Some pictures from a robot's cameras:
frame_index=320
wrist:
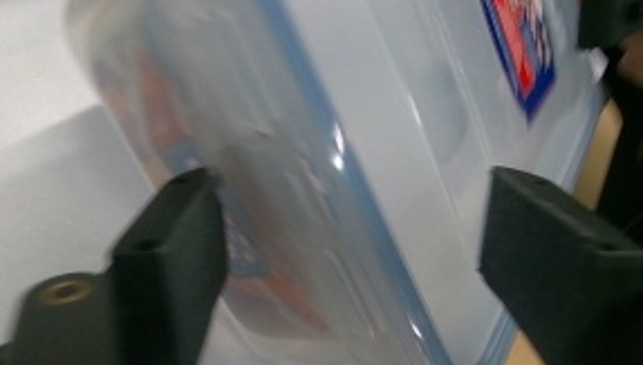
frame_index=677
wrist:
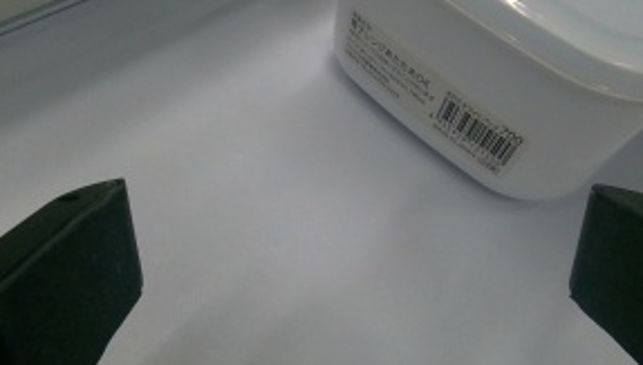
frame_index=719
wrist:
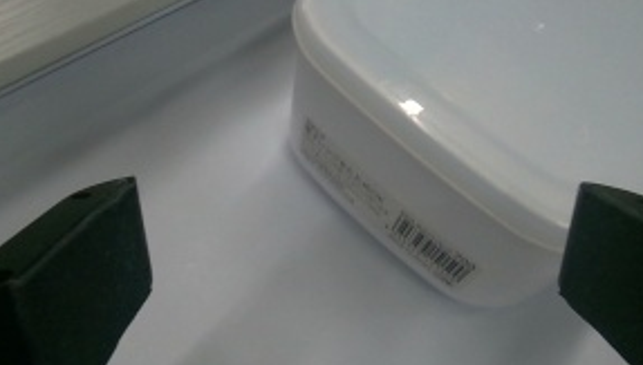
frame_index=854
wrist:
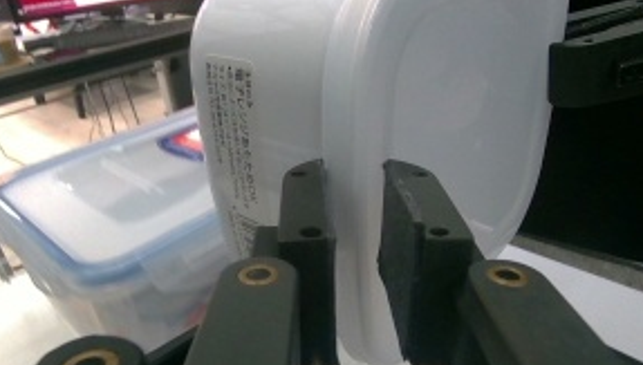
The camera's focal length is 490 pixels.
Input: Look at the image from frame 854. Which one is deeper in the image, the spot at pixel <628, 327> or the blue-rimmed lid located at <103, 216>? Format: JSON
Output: {"result": "spot at pixel <628, 327>"}
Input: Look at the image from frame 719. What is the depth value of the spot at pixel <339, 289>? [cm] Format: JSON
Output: {"result_cm": 16.0}
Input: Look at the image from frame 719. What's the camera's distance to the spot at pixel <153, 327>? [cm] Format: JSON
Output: {"result_cm": 14.3}
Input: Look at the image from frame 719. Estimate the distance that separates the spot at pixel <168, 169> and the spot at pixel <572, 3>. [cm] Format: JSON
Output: {"result_cm": 14.4}
